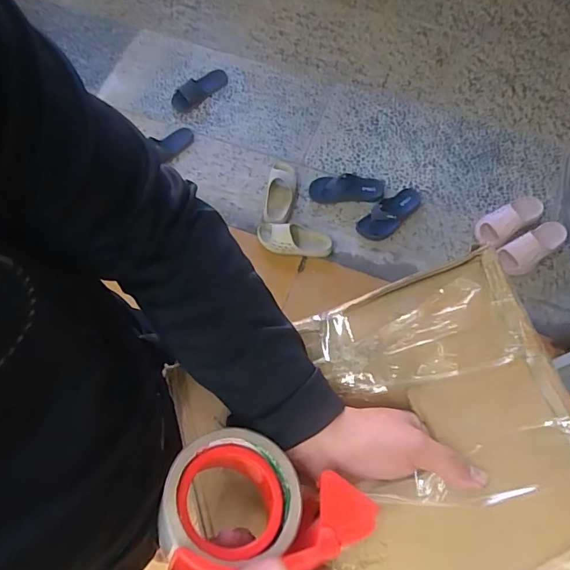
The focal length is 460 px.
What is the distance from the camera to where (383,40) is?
1.727m

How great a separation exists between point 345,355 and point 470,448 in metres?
0.117

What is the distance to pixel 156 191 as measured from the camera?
31.1 cm

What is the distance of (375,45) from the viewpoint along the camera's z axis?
1.713 meters

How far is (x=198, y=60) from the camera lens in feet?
5.319

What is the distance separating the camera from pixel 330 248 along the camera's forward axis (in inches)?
55.94

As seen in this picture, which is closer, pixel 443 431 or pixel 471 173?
pixel 443 431

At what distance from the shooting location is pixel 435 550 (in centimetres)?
33.9

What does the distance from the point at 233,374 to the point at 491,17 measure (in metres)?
2.083

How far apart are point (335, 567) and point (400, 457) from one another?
0.108 metres

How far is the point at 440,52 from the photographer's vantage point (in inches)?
68.05

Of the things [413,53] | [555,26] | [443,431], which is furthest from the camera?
[555,26]

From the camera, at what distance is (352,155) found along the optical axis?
1567 millimetres

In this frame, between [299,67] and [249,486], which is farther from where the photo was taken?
[299,67]

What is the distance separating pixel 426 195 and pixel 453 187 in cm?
9.6

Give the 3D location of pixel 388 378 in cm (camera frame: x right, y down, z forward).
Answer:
(8.6, 7.8, 38.4)

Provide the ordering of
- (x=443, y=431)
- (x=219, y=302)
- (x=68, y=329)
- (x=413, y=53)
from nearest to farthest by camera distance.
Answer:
(x=68, y=329), (x=219, y=302), (x=443, y=431), (x=413, y=53)

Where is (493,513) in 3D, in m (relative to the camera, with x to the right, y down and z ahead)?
(0.150, 0.164, 0.335)

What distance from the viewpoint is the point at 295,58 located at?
166.6 centimetres

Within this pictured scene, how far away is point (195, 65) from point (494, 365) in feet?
5.211

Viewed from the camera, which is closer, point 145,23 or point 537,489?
point 537,489

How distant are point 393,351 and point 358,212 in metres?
1.126

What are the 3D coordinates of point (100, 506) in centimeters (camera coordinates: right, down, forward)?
(-13.2, 15.8, 32.5)
